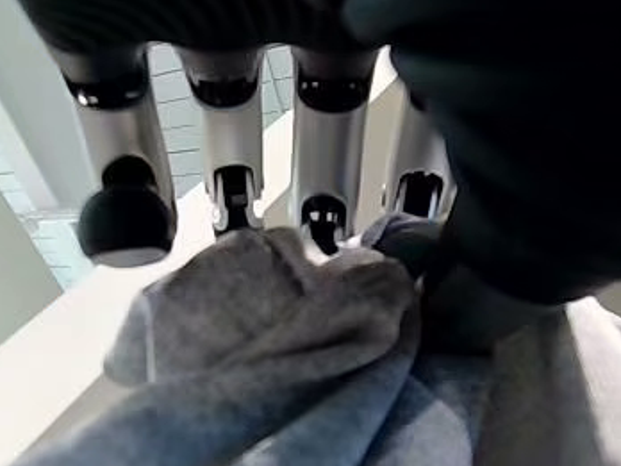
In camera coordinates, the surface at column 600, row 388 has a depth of 7.3 cm.
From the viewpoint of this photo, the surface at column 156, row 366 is 8.0 cm away.
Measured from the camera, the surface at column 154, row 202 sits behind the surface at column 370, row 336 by 3.4 cm.
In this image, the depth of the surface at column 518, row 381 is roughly 7.7 cm.
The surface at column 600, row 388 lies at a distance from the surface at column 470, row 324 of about 2.0 cm.
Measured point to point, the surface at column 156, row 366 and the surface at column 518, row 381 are 5.3 cm apart.
